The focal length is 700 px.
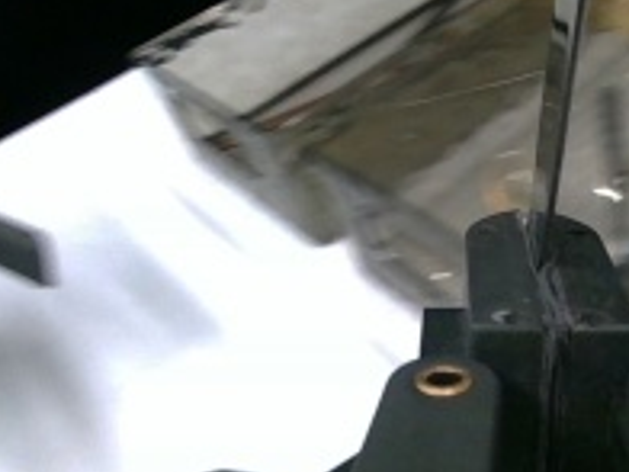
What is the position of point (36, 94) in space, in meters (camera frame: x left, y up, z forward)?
(0.345, 0.182, 0.970)

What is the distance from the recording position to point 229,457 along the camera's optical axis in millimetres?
304

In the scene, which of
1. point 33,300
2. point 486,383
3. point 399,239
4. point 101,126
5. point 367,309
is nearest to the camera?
point 486,383

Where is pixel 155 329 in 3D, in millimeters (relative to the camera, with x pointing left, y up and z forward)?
(77, -47, 376)

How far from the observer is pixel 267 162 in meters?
0.35

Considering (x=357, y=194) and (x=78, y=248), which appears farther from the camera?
(x=78, y=248)

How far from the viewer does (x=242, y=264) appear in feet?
1.27

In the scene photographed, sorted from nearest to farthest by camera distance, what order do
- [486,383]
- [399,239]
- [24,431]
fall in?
[486,383]
[399,239]
[24,431]

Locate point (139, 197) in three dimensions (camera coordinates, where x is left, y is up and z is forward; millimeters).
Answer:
(106, 25, 467)

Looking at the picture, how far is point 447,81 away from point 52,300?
247 mm

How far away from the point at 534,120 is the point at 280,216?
154 mm

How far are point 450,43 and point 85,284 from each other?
0.793 feet

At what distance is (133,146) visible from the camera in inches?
20.31

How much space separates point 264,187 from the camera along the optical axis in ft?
1.26

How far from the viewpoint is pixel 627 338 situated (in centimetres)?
7.1

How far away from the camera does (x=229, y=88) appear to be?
0.48 meters

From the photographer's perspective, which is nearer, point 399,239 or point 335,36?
point 399,239

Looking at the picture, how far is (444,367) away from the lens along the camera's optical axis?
7.1 cm

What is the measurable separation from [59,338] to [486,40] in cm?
26.9

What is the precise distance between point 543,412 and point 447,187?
12.02 inches

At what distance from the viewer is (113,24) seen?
0.97m

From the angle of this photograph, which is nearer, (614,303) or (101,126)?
(614,303)

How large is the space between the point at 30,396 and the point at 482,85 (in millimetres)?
273
